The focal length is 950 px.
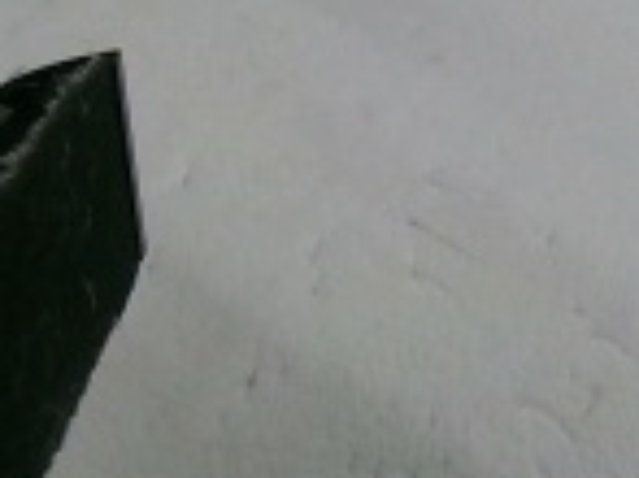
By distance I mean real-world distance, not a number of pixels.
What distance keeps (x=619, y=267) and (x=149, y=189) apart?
0.089 m

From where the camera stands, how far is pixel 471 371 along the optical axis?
0.162 meters

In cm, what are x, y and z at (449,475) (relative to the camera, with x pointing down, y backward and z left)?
(3.7, -15.2, -2.1)

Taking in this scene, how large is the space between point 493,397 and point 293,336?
3.5 centimetres

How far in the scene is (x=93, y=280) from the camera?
0.317ft

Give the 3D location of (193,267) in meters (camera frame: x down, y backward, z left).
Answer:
(0.005, -0.169, 0.022)

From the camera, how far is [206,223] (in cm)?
17.4

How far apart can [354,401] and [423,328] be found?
19 mm

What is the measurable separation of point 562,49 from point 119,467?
0.126m

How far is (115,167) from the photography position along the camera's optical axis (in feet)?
0.336

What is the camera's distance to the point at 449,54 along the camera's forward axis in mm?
200

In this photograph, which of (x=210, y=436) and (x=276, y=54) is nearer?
(x=210, y=436)

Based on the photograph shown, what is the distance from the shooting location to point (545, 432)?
6.17 inches

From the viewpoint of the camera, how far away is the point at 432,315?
0.167 metres

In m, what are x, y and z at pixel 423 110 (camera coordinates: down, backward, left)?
(-0.026, -0.191, -0.022)

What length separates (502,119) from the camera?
192mm

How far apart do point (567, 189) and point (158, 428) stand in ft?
0.292

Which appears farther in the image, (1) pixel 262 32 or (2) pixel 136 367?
(1) pixel 262 32

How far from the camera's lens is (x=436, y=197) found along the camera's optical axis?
180mm

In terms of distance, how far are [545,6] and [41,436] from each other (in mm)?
163
